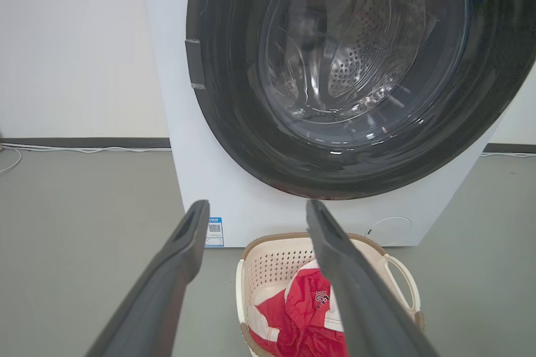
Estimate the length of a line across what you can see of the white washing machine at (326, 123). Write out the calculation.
Physical span ≈ 53.9 cm
Edge pixels: (167, 123), (497, 123)
Apparent span = 497 − 167 = 330 px
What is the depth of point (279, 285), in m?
0.518
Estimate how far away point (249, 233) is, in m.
0.593
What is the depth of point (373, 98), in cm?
43.6
